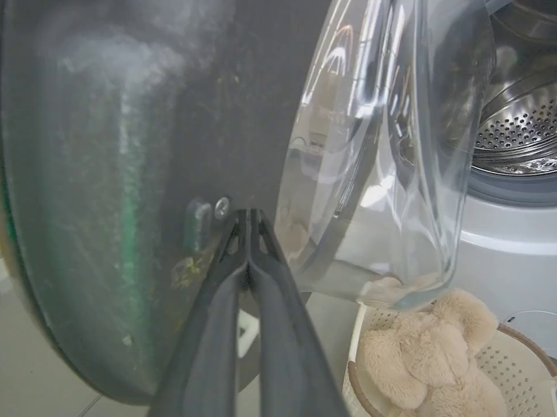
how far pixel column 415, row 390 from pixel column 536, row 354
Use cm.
About 20.0 cm.
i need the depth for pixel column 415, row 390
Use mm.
About 452 mm.
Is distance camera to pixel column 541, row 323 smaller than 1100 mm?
Yes.
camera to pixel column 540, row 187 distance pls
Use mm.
About 458 mm.
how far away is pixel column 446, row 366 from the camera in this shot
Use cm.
About 44.1 cm.
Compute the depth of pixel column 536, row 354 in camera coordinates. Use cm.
About 45.5 cm.
